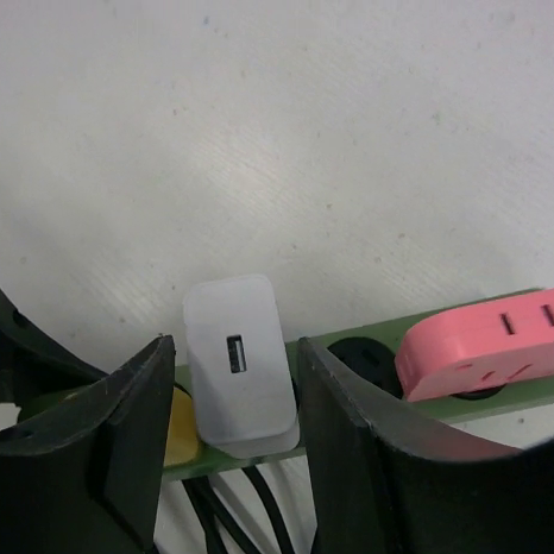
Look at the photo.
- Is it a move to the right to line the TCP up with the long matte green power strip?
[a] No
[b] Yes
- [b]
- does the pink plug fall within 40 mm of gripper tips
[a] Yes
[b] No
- [b]
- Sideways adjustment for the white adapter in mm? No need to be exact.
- right by 3 mm
